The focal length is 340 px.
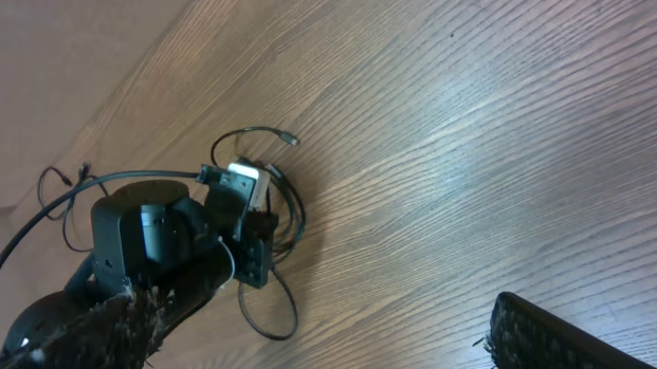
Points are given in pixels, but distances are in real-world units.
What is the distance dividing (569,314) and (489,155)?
0.19 m

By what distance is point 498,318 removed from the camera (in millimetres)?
92

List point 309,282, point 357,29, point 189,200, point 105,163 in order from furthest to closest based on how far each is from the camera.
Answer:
1. point 105,163
2. point 309,282
3. point 357,29
4. point 189,200

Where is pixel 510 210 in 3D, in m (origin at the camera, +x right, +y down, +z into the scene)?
(0.199, 0.029, 0.374)

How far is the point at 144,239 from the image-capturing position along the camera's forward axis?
258 millimetres

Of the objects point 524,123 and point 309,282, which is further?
point 309,282

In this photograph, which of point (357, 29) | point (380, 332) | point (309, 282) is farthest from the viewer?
point (309, 282)

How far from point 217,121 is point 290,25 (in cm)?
18.9

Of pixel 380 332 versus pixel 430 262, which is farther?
pixel 380 332

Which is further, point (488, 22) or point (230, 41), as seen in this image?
point (230, 41)

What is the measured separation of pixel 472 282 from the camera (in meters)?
0.40

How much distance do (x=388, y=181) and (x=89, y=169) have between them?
0.66 m

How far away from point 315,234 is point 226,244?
0.542ft

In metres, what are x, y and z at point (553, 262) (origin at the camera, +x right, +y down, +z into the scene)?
(0.239, 0.083, 0.361)

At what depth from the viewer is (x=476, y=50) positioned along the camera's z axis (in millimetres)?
369

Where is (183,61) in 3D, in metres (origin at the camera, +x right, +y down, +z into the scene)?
(-0.241, -0.205, 0.567)

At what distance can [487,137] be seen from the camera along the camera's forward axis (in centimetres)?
37.5

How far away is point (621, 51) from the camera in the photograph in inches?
12.43

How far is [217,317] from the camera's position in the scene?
0.60 metres

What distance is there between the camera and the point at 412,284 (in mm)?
435

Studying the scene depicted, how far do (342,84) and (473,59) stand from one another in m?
0.16

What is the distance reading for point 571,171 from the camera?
1.129 feet

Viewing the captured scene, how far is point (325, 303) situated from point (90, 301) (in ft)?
1.02
